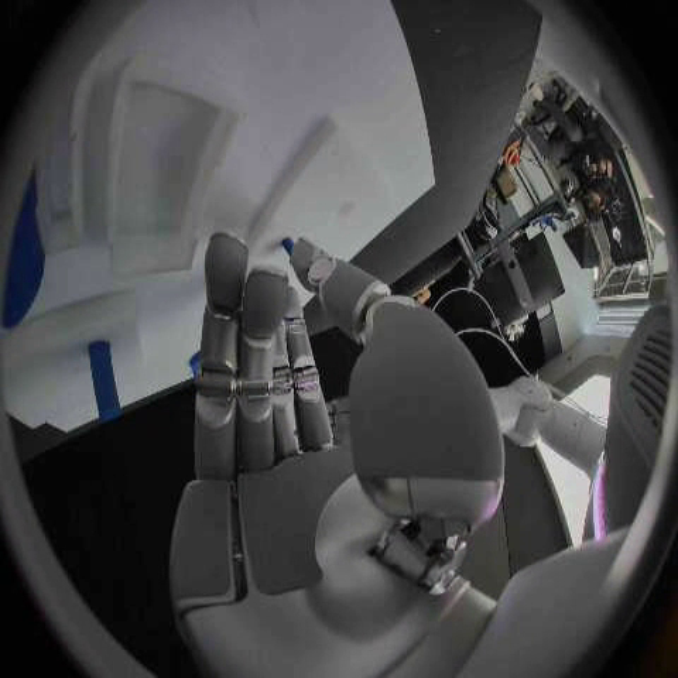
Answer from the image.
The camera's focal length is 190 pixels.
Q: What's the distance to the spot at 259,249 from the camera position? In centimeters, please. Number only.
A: 12.4
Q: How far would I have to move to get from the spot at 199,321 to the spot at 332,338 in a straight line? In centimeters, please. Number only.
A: 130.1
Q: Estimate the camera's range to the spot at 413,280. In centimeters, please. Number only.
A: 123.4
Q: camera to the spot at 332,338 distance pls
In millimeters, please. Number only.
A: 1452
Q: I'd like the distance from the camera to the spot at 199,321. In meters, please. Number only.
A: 0.158
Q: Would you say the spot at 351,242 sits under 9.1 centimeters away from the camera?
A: Nope.
